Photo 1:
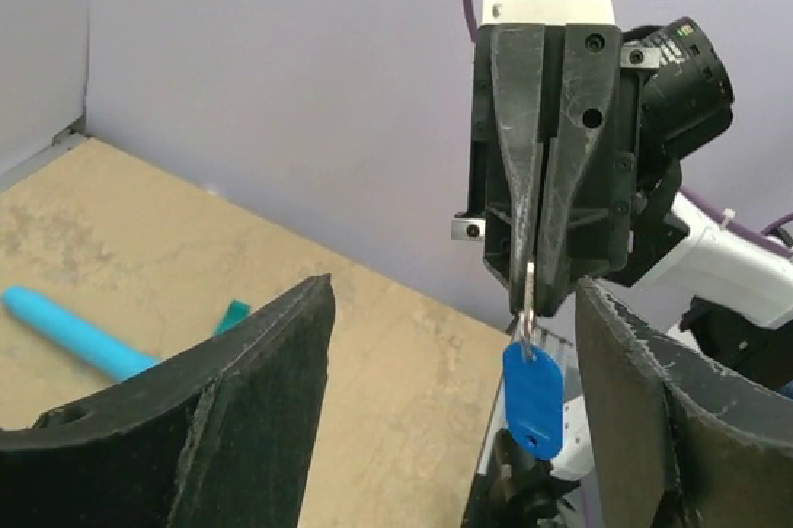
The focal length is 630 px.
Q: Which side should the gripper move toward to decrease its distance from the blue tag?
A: right
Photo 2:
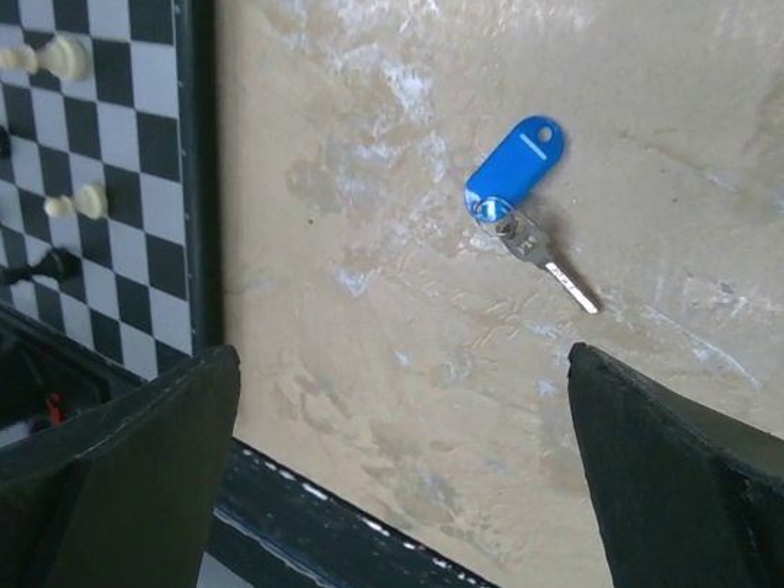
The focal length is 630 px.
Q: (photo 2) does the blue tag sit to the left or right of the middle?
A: right
